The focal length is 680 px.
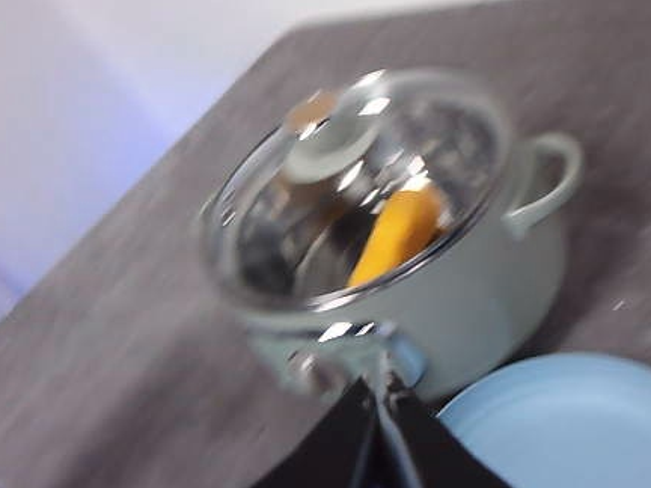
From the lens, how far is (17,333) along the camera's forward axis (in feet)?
2.73

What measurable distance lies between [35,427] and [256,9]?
0.78m

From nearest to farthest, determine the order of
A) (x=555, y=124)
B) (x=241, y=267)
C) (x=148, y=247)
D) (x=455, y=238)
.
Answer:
(x=455, y=238)
(x=241, y=267)
(x=555, y=124)
(x=148, y=247)

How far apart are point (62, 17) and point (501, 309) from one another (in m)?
1.30

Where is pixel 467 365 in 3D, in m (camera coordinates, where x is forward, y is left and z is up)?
(0.432, -0.092, -0.079)

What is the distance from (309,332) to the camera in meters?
0.41

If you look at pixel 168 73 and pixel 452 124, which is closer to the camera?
pixel 452 124

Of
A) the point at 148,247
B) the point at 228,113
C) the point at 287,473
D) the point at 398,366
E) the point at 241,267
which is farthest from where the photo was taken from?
the point at 228,113

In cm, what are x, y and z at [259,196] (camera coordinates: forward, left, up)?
(54.8, 5.2, 3.8)

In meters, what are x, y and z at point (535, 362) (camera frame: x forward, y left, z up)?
(0.432, -0.137, -0.077)

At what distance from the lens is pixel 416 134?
0.55 metres

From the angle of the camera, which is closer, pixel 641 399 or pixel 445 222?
pixel 641 399

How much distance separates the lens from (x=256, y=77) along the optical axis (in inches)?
41.53

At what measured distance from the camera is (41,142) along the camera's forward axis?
1.47 meters

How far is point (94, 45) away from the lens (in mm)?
1495

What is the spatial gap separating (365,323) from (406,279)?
38mm

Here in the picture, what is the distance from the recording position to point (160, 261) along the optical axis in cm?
79.8

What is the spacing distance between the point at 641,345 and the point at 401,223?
0.603 ft

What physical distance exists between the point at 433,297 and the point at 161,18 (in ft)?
3.70

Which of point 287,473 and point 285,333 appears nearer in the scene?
point 287,473

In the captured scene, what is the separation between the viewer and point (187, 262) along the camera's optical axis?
769mm

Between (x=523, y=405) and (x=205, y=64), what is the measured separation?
3.668 ft

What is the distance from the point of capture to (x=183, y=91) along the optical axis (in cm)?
150.0
